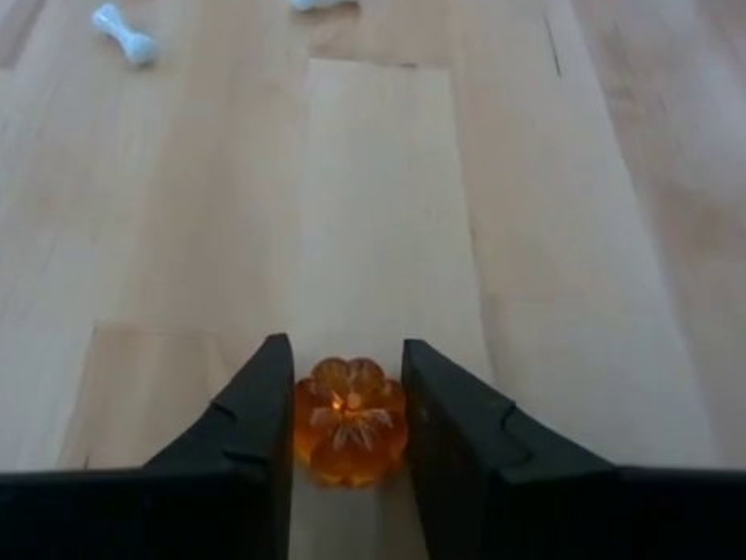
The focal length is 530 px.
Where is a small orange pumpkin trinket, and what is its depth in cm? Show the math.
Location: (348, 428)
Edge pixels: (351, 360), (351, 487)
Apparent span = 487 - 360 = 127 px
True span ≈ 2.3 cm
Depth = focal length · true span / apparent span = 530 · 2.3 / 127 = 9.6 cm
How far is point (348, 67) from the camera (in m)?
0.157
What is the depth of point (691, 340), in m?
0.117
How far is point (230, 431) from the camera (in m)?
0.068
